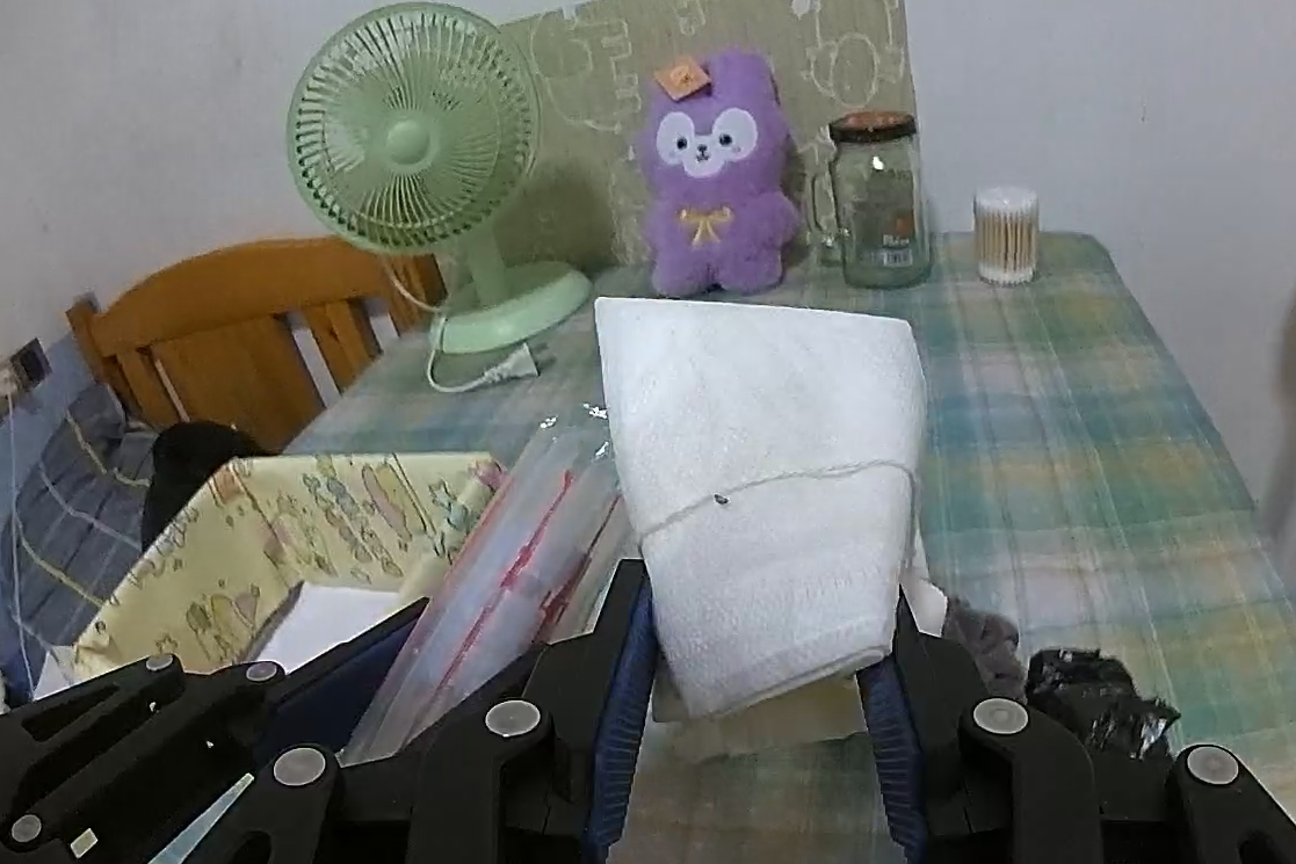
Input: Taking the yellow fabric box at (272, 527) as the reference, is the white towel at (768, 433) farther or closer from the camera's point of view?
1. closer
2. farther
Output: 1
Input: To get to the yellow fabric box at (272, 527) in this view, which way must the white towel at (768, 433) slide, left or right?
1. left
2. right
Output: 1
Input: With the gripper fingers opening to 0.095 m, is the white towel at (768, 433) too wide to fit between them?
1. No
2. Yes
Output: 1
